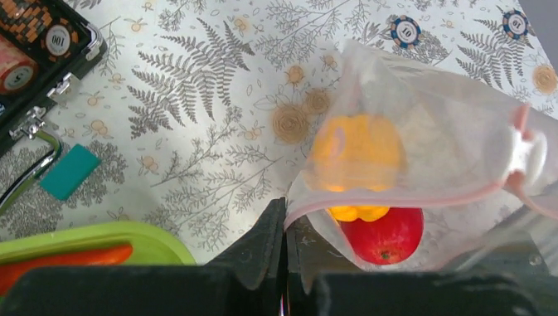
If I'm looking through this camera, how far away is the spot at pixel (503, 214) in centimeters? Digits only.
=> 44.0
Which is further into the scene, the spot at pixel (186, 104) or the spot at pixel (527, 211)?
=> spot at pixel (527, 211)
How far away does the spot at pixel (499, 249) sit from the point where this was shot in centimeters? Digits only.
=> 42.5
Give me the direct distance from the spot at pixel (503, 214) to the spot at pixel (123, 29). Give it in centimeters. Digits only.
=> 49.5
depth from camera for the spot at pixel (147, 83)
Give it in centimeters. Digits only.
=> 36.9
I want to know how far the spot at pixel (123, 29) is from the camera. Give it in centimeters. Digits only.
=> 37.0
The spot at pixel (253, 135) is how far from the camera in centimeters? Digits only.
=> 38.6
